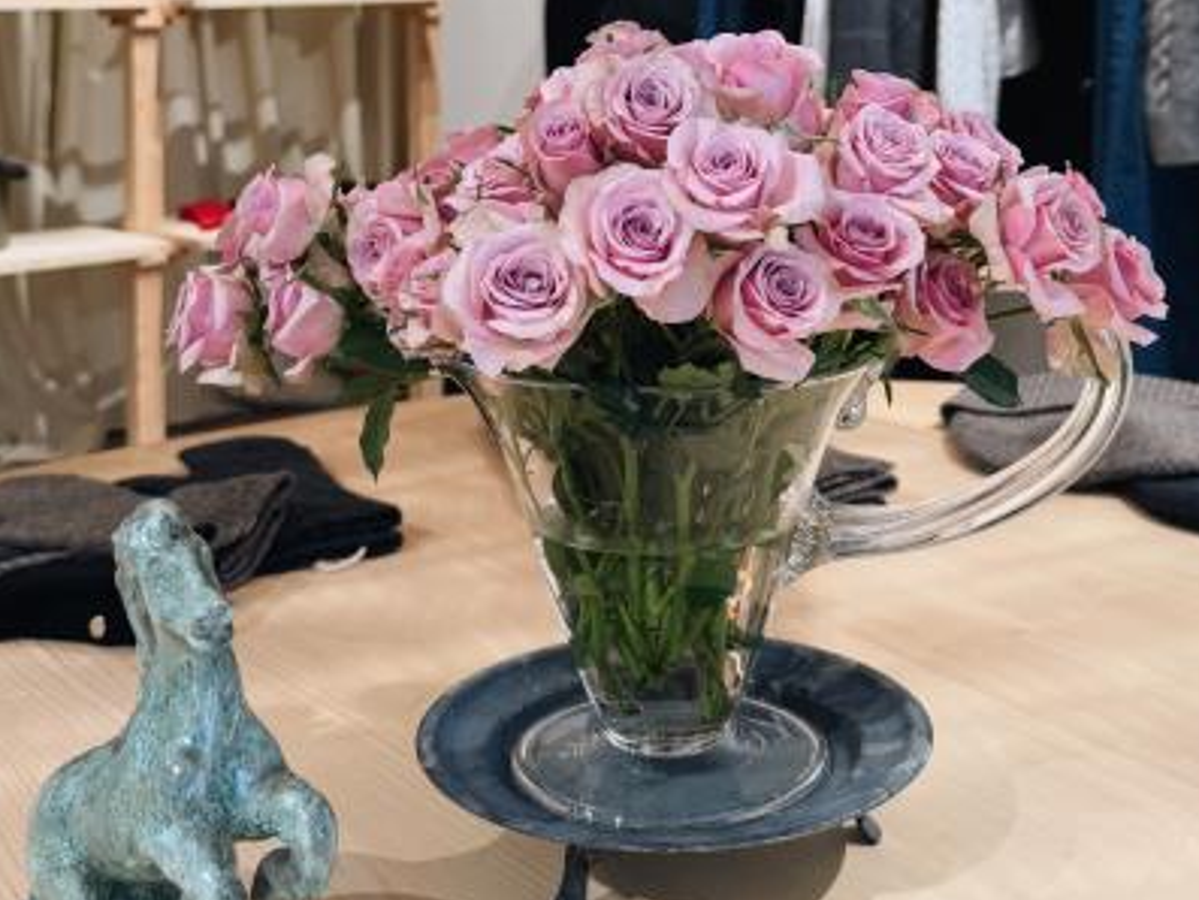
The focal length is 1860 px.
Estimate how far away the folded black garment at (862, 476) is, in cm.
135.8
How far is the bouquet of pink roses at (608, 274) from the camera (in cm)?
73.5
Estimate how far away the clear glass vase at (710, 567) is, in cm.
79.2
